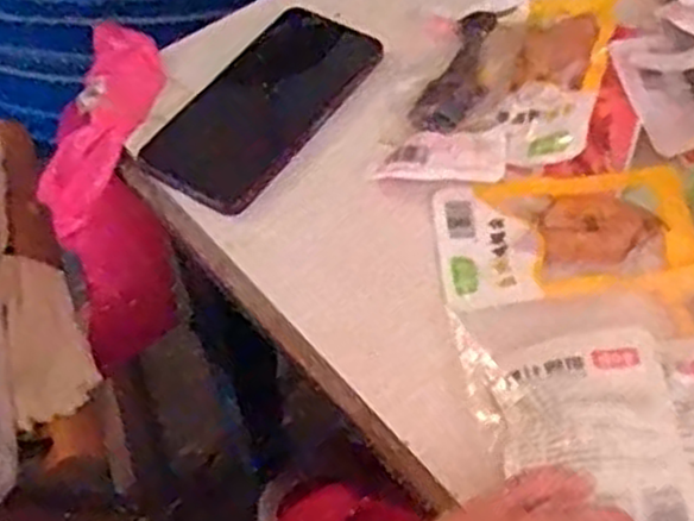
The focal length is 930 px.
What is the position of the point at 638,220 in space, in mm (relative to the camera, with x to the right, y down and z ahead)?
(162, -22, 511)

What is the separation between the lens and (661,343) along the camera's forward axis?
456 mm

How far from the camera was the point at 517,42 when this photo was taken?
1.913 ft

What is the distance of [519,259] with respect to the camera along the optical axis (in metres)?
0.500

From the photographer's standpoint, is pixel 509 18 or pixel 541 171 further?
pixel 509 18

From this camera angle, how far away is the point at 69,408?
0.631m

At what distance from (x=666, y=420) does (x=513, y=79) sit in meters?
0.235

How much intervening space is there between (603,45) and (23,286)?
1.427 feet

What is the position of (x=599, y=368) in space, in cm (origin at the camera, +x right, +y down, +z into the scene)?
(12.2, 5.2, 44.5)

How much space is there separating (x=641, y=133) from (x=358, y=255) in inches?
7.27

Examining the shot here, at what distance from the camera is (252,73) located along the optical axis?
1.941 feet

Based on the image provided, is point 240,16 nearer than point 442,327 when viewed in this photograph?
No

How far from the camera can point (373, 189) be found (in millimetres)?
532

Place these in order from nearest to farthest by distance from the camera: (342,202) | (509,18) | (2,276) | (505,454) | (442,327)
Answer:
(505,454) → (442,327) → (342,202) → (509,18) → (2,276)

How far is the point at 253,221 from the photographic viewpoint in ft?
1.733

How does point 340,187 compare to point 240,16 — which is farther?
point 240,16

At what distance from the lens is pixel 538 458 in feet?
1.350

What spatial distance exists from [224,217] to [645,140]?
9.86 inches

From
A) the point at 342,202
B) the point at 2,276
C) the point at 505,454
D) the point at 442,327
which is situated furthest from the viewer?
the point at 2,276

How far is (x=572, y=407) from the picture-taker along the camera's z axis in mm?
429

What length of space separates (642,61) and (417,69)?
137 mm

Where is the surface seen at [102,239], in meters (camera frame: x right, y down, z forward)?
(-0.156, -0.013, 0.599)

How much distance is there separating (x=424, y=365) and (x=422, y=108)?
171mm
